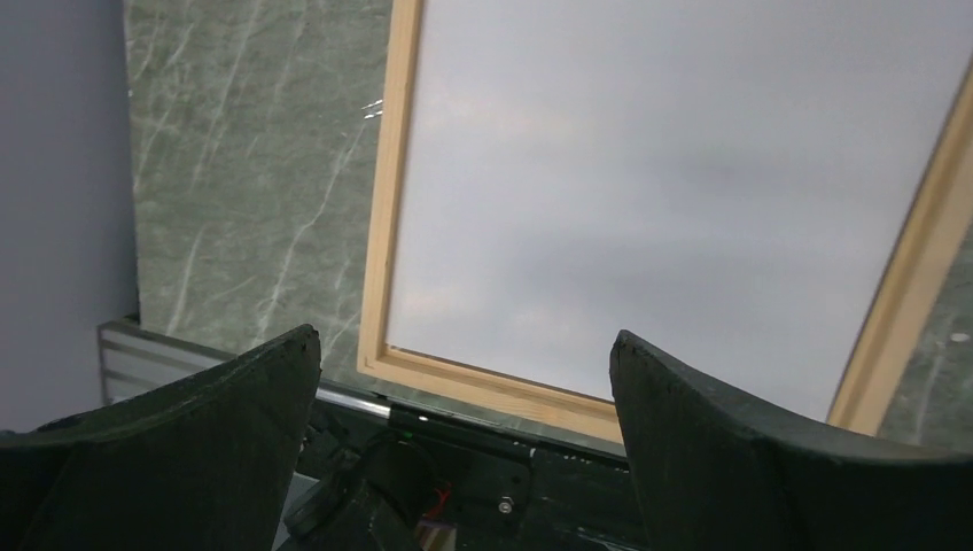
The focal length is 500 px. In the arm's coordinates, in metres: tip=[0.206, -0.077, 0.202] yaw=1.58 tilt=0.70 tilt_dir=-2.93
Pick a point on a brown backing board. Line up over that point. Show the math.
Brown backing board: pixel (934, 230)
Where the gripper would land: (527, 247)
Error right in the image ≈ 0.224 m
Error up in the image ≈ 0.021 m
Image right, in the arm's axes = (cos(yaw), sin(yaw)) = (cos(1.58), sin(1.58)) = (-0.009, 1.000)
Image up, in the arm's axes = (-sin(yaw), cos(yaw)) = (-1.000, -0.009)
Move = error right × image right + error up × image up = 0.224 × (-0.009, 1.000) + 0.021 × (-1.000, -0.009) = (-0.023, 0.224) m
New position = tip + move = (0.206, -0.077) + (-0.023, 0.224) = (0.183, 0.147) m
Length of the move = √((-0.023)² + 0.224²) = 0.225 m
Lined up to begin with (within 0.02 m)? 0.225 ≥ 0.02, so no
